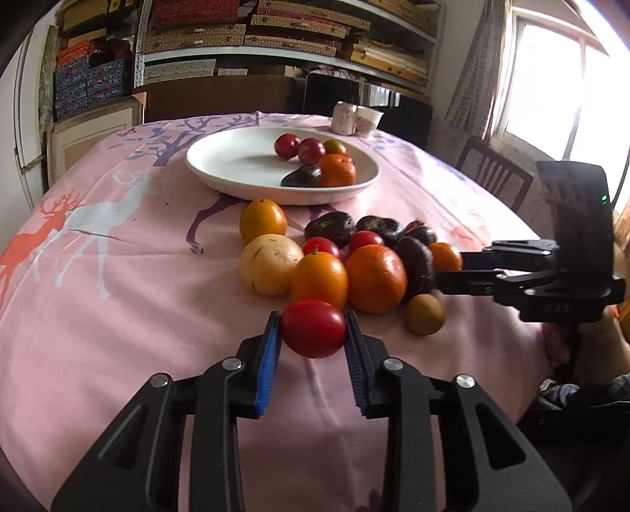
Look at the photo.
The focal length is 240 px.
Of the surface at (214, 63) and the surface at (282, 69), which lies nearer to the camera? the surface at (214, 63)
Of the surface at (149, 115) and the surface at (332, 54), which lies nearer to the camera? the surface at (149, 115)
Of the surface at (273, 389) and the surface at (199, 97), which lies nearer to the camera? the surface at (273, 389)
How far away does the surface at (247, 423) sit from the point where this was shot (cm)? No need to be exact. 9 cm
